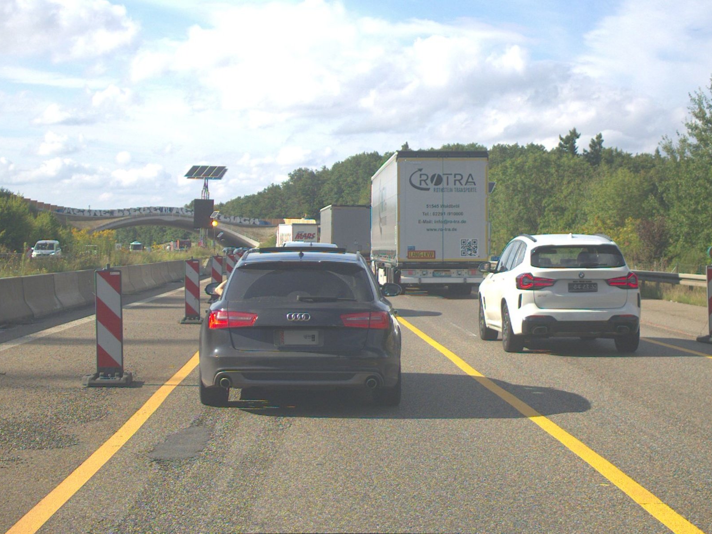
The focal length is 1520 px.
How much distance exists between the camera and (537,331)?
20604 mm

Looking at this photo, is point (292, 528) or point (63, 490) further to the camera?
point (63, 490)

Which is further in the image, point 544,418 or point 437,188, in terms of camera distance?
point 437,188

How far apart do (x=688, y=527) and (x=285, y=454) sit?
139 inches

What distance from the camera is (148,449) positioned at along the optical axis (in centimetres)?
1129

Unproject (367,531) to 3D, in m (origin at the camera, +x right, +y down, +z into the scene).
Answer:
(0.06, 1.40, 8.13)

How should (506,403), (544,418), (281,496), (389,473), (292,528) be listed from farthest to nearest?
(506,403) → (544,418) → (389,473) → (281,496) → (292,528)

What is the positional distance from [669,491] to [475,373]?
858 cm

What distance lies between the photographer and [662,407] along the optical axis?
47.8ft

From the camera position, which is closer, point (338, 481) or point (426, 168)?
point (338, 481)

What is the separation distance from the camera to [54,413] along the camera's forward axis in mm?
13449

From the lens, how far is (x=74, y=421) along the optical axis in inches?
508

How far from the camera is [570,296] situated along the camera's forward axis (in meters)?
20.4

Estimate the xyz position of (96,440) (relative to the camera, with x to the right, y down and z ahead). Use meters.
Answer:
(-1.99, 1.32, 11.66)

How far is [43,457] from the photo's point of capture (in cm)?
1075

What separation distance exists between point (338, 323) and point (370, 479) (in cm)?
325

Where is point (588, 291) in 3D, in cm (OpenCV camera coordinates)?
(308, 32, 2026)

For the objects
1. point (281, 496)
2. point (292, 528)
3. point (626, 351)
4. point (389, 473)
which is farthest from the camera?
point (626, 351)

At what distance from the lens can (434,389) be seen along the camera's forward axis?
1622 centimetres

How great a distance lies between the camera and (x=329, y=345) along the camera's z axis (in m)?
13.1

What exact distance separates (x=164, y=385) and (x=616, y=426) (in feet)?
17.4

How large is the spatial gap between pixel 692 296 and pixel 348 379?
94.5 feet

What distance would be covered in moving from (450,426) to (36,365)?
731 centimetres
